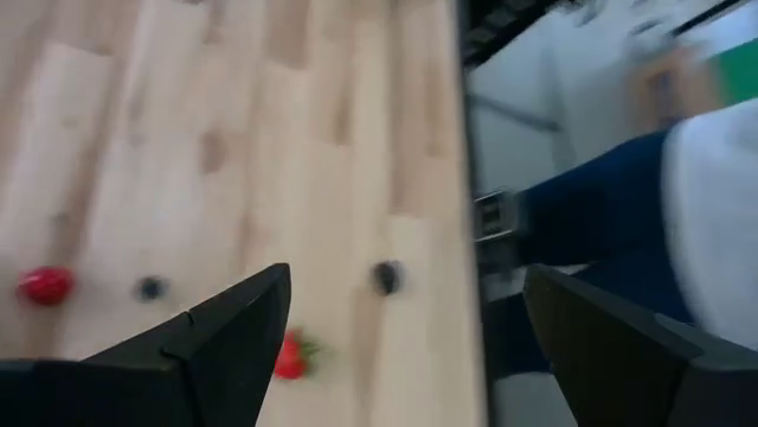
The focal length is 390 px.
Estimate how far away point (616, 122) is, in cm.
259.0
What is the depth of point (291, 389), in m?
0.27
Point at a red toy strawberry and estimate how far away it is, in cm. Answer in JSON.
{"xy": [45, 285], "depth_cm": 20.4}
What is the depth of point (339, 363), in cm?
29.2
